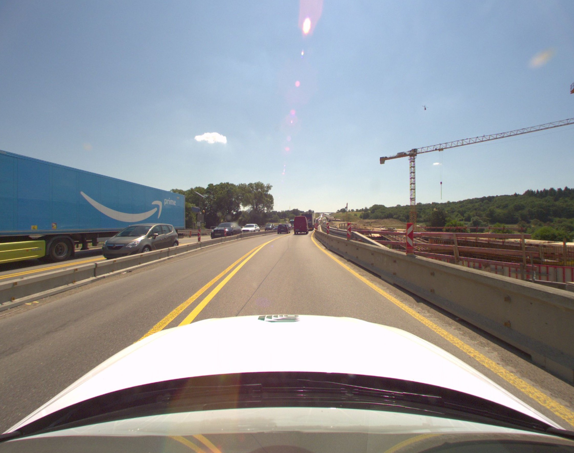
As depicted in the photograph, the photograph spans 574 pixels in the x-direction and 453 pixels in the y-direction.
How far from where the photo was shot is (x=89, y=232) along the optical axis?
1136 cm

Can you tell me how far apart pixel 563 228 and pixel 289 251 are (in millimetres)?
83623

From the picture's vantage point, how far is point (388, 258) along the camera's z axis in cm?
662

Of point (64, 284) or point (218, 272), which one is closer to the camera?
point (64, 284)

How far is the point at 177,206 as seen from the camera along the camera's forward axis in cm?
1965

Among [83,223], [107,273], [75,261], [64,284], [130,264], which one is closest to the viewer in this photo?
[64,284]

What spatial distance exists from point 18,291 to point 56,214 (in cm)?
693

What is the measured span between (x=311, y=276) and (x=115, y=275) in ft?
18.8

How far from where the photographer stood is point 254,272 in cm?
773

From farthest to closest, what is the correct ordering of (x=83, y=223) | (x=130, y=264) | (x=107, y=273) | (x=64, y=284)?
(x=83, y=223) > (x=130, y=264) > (x=107, y=273) > (x=64, y=284)

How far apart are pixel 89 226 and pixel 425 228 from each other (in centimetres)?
4100

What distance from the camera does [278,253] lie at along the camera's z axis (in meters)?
12.5

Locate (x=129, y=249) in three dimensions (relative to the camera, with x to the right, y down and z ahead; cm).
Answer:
(-658, 93, 1010)

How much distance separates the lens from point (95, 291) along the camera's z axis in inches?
220

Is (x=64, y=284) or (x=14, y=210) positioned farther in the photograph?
(x=14, y=210)

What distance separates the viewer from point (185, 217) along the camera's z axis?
2102cm

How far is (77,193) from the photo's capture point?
1069 centimetres

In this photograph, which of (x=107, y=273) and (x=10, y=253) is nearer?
(x=107, y=273)

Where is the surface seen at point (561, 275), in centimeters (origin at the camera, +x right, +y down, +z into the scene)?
(1771, 314, 1707)

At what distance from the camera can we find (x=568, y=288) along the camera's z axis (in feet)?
23.2

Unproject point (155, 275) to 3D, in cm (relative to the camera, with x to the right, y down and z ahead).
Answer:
(-390, 144, 721)

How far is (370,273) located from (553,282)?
5.74 meters

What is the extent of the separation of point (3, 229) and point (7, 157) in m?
2.41
